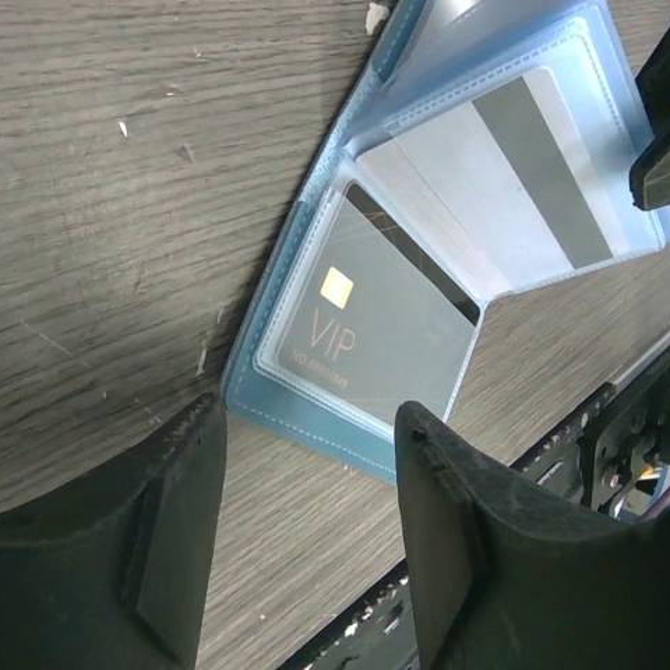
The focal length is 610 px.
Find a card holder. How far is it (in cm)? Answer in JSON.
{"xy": [464, 205], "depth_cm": 17.8}
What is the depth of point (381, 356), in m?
0.182
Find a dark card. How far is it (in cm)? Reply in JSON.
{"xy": [381, 321], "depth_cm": 17.9}
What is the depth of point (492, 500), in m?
0.082
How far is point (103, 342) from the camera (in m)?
0.133
